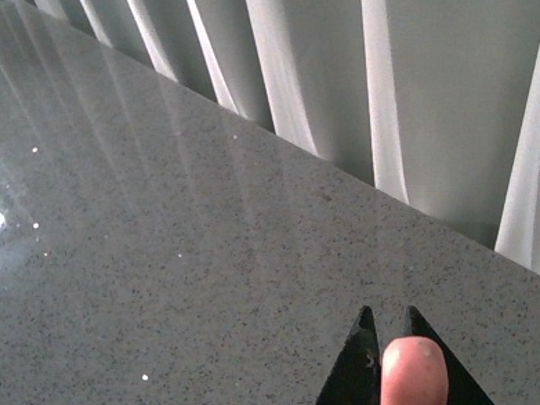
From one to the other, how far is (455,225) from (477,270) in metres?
0.06

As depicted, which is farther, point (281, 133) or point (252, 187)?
point (281, 133)

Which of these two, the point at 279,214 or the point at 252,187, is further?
the point at 252,187

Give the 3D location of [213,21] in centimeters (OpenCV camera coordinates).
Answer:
(-5.7, -18.7, 57.3)

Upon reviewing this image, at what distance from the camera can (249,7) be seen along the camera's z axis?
50.8 centimetres

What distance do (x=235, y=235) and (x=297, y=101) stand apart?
0.473 ft

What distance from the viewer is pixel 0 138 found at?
731 millimetres

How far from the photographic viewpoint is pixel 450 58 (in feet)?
1.22

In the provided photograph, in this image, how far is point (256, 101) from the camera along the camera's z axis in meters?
0.63

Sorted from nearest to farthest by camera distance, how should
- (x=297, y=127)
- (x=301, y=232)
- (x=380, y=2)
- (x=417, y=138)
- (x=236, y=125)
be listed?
(x=380, y=2)
(x=417, y=138)
(x=301, y=232)
(x=297, y=127)
(x=236, y=125)

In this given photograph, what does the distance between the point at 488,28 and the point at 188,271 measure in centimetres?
31.0

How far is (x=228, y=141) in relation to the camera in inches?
24.50

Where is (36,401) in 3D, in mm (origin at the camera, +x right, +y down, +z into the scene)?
(-171, 147, 424)

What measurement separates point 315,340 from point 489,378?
4.97 inches

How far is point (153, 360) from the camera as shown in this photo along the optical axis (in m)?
0.43

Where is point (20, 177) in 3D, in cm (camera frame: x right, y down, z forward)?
(-28.2, -2.8, 65.3)

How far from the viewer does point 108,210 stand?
574mm

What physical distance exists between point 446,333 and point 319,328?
9.5 centimetres

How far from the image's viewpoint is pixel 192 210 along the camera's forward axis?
0.55 metres

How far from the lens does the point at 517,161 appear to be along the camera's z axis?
1.201 feet

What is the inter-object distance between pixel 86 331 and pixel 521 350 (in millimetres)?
338

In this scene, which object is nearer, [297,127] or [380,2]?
[380,2]

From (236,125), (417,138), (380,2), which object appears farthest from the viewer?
(236,125)
